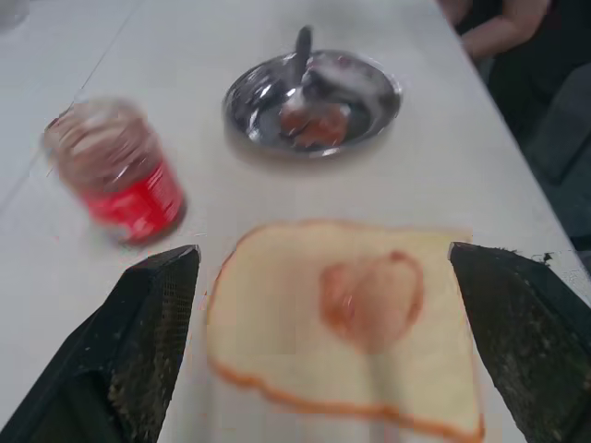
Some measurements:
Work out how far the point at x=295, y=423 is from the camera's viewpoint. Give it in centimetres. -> ~16.6 centimetres
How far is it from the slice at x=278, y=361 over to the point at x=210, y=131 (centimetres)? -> ~21.0 centimetres
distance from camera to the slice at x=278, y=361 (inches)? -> ~7.0 inches
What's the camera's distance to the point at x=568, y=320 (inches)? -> ~2.4 inches
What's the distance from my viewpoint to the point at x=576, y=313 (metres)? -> ~0.062 metres
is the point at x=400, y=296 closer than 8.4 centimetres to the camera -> No
